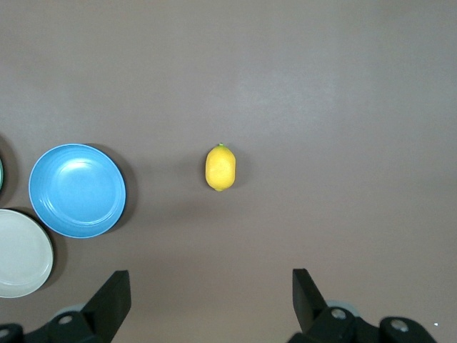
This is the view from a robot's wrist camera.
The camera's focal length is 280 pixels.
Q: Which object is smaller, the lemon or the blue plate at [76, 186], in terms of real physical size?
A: The lemon.
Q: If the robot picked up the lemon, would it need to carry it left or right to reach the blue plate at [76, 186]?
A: Left.
